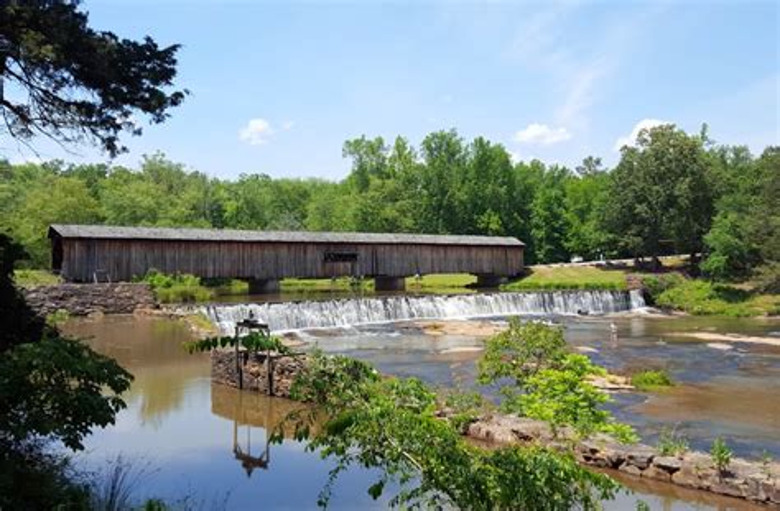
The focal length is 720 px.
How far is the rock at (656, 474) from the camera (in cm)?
918.0
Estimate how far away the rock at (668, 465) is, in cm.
912.9
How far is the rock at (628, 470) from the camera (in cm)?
936.7
